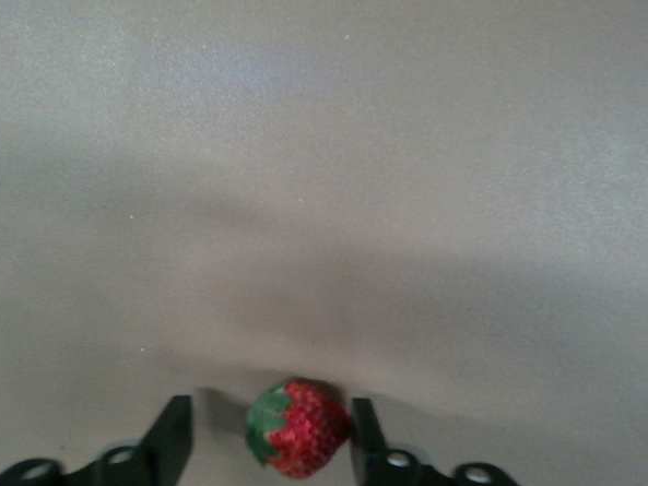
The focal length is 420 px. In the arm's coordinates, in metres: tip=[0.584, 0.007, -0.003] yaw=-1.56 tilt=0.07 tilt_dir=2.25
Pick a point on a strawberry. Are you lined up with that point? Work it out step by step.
Strawberry: pixel (299, 425)
Where the gripper would land: (273, 417)
Offset right in the image ~ 0.012 m
Offset up in the image ~ 0.011 m
Image right, in the arm's axes = (cos(yaw), sin(yaw)) = (cos(-1.56), sin(-1.56)) = (0.011, -1.000)
Image up, in the arm's axes = (-sin(yaw), cos(yaw)) = (1.000, 0.011)
Move = offset right * image right + offset up * image up = 0.012 * (0.011, -1.000) + 0.011 * (1.000, 0.011) = (0.011, -0.012) m
New position = tip + move = (0.584, 0.007) + (0.011, -0.012) = (0.595, -0.005) m
Length of the move = sqrt(0.011**2 + (-0.012)**2) = 0.016 m
Lined up (within 0.02 m)? 0.016 < 0.02, so yes
